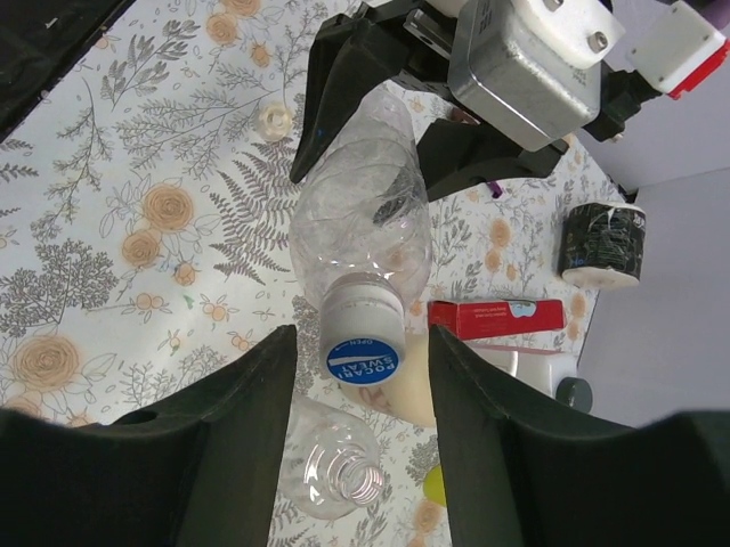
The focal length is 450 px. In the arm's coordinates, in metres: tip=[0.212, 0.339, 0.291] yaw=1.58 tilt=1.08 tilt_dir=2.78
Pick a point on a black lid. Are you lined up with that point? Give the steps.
Black lid: at (574, 392)
Where the gripper would land if it went straight down: (361, 336)
Offset right in the picture ≈ 0.276 m
Offset up in the picture ≈ -0.055 m
Picture right, in the arm's axes = (cos(yaw), sin(yaw)) = (cos(1.58), sin(1.58)) = (-0.009, 1.000)
Picture up, in the arm's axes = (-sin(yaw), cos(yaw)) = (-1.000, -0.009)
Move = offset right * picture right + offset up * picture up = 0.276 * (-0.009, 1.000) + (-0.055) * (-1.000, -0.009) = (0.053, 0.276) m
New position = tip + move = (0.212, 0.339) + (0.053, 0.276) = (0.265, 0.615) m
Length of the move = sqrt(0.053^2 + 0.276^2) = 0.281 m
Lined up (within 0.02 m)? 0.281 >= 0.02, so no
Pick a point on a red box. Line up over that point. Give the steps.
Red box: at (500, 318)
Where the gripper would land if it went straight down: (361, 336)
Offset right in the picture ≈ 0.338 m
Offset up in the picture ≈ 0.009 m
Picture right, in the arm's axes = (cos(yaw), sin(yaw)) = (cos(1.58), sin(1.58)) = (-0.009, 1.000)
Picture up, in the arm's axes = (-sin(yaw), cos(yaw)) = (-1.000, -0.009)
Move = offset right * picture right + offset up * picture up = 0.338 * (-0.009, 1.000) + 0.009 * (-1.000, -0.009) = (-0.012, 0.338) m
New position = tip + move = (0.212, 0.339) + (-0.012, 0.338) = (0.200, 0.677) m
Length of the move = sqrt((-0.012)^2 + 0.338^2) = 0.338 m
Lined up before moving (within 0.02 m)? 0.338 >= 0.02, so no
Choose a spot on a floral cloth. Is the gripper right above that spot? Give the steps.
Floral cloth: at (148, 204)
Where the gripper would land if it went straight down: (361, 336)
Offset right in the picture ≈ -0.030 m
Offset up in the picture ≈ 0.100 m
Picture right, in the arm's axes = (cos(yaw), sin(yaw)) = (cos(1.58), sin(1.58)) = (-0.009, 1.000)
Picture up, in the arm's axes = (-sin(yaw), cos(yaw)) = (-1.000, -0.009)
Move = offset right * picture right + offset up * picture up = -0.030 * (-0.009, 1.000) + 0.100 * (-1.000, -0.009) = (-0.100, -0.031) m
New position = tip + move = (0.212, 0.339) + (-0.100, -0.031) = (0.112, 0.308) m
Length of the move = sqrt((-0.100)^2 + (-0.031)^2) = 0.105 m
Lined up (within 0.02 m)? 0.105 >= 0.02, so no
